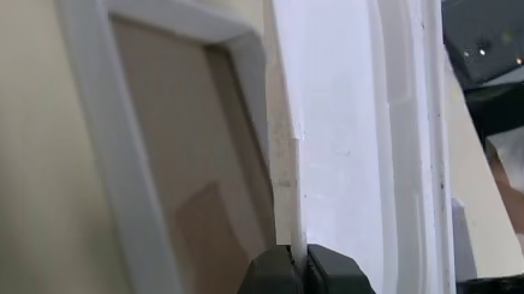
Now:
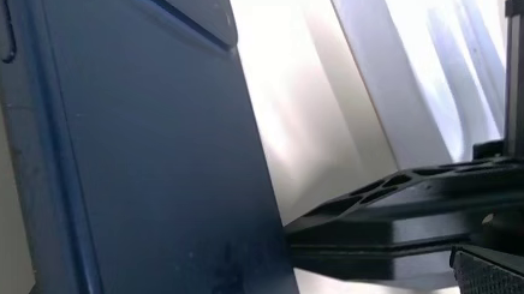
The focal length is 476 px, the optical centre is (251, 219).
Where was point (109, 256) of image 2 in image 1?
out of view
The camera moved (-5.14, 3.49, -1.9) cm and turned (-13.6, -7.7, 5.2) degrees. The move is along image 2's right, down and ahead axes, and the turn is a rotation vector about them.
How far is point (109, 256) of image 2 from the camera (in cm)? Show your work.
In image 1: out of view, so can't triangulate
Depth by eye ≈ 6.5 cm
